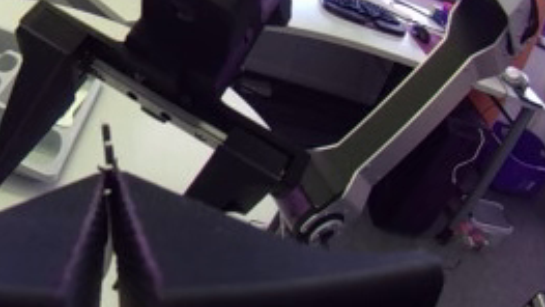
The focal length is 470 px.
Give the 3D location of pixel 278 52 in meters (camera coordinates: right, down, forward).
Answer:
(0.039, -0.508, 2.392)

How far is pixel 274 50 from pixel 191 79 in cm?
221.7

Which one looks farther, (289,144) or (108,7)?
(108,7)

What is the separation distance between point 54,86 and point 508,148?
192.8cm

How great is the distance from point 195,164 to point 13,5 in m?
0.55

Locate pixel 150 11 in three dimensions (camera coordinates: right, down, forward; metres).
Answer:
(-0.052, -0.062, 0.194)

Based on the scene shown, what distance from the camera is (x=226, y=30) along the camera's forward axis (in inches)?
7.20

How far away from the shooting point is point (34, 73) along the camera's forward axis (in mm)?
201

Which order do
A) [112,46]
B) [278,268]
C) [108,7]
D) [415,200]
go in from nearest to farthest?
[278,268], [112,46], [108,7], [415,200]

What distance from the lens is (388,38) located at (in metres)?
1.56

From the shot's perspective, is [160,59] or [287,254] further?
[160,59]

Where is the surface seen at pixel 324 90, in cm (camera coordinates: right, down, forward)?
(29.1, -33.3, 258.1)

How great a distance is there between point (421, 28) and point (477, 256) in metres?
1.09

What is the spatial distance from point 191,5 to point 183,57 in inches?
1.36

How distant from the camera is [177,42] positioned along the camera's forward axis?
202 mm

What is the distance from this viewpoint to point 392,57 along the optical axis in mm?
1464

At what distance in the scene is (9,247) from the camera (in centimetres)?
5.2

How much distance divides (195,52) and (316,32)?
1.20 meters

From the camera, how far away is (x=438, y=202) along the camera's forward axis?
1.91 metres

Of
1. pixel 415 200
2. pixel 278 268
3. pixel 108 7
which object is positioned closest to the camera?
pixel 278 268

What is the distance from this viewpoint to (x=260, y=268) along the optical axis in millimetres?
54

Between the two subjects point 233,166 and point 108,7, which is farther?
point 108,7

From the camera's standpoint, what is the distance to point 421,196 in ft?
6.08
